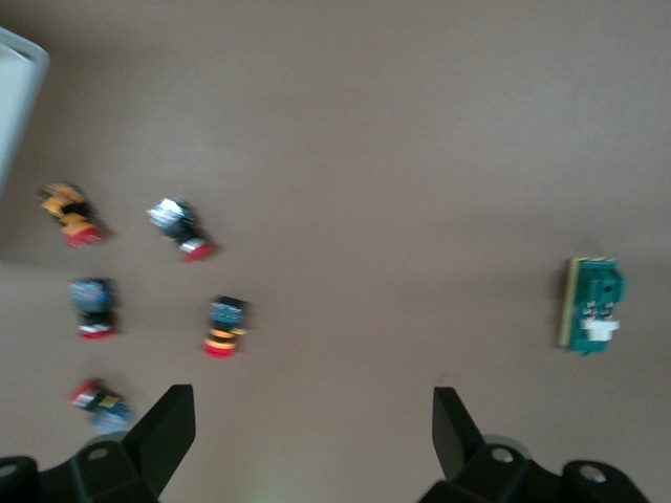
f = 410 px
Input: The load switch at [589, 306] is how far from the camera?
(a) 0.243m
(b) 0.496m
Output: b
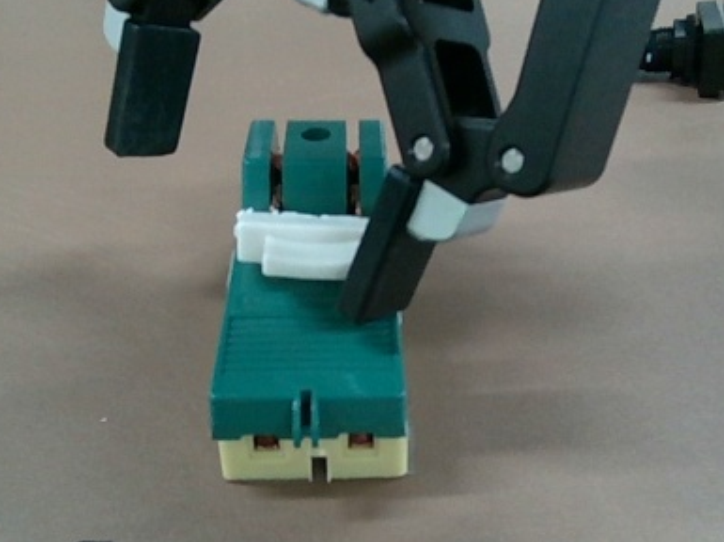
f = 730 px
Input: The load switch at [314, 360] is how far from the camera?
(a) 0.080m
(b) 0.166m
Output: b
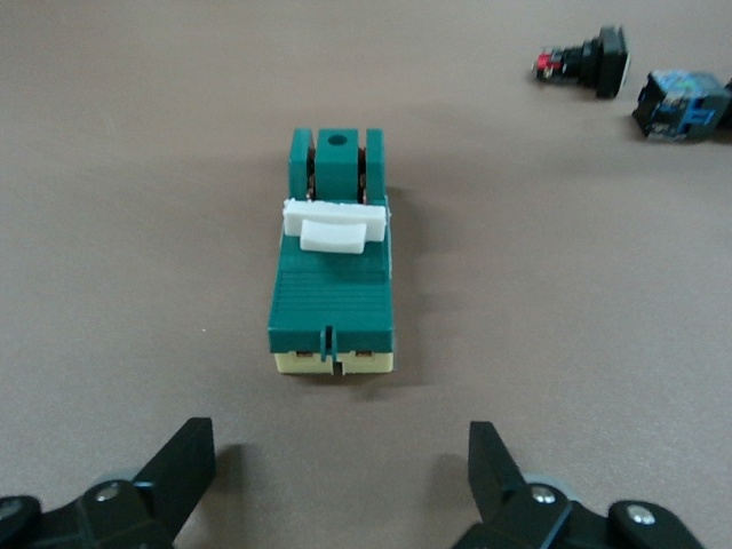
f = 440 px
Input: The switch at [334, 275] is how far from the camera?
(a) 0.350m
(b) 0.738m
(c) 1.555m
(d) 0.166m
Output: d
